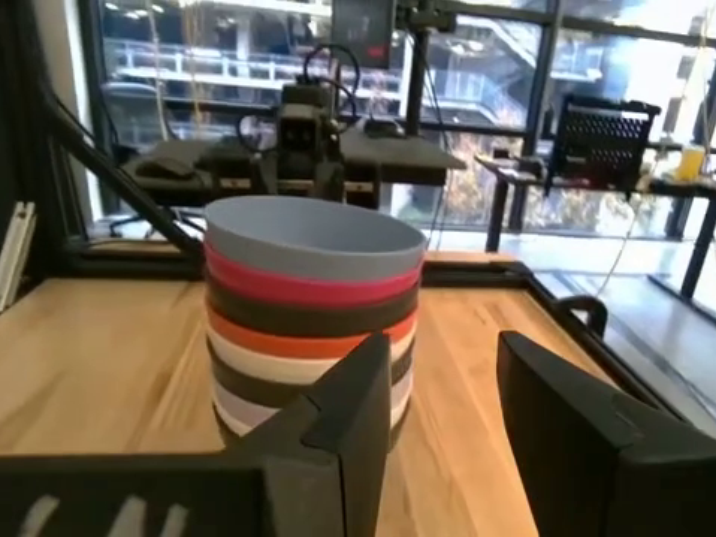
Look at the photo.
Camera-to-point at column 208, row 299 range? [inches] Round it. Just the number.
13

Need depth of the point at column 564, row 374 from the camera. [inches] Round it. Just the number.
3

I'm checking: the point at column 296, row 26 further than 55 in from the camera?
yes

